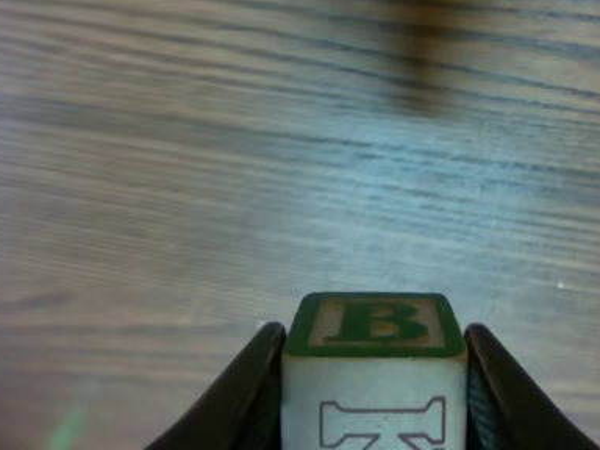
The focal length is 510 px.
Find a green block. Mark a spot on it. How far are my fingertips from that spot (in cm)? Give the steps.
Where the fingertips would meet: at (372, 353), depth ≈ 9.5 cm
Green block: at (352, 324), depth ≈ 8.9 cm
Ahead = object depth - fingertip depth = 8.9 - 9.5 = -0.6 cm
Right of the fingertips ≈ -0.4 cm
Down from the fingertips ≈ -0.7 cm
Straight-line distance = √(ahead² + right² + down²) = √((-0.6)² + (-0.4)² + (-0.7)²) = 1.0 cm
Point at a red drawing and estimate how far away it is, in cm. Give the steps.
Pixel: (349, 424)
Opposite edges: (319, 422), (444, 422)
Size in pixels = 444 - 319 = 125 px
Physical size ≈ 1.9 cm
Distance = focal length · physical size / size in pixels = 510 · 1.9 / 125 = 7.8 cm
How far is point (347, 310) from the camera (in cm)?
9.5
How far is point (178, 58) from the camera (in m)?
0.14
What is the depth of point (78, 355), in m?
0.23
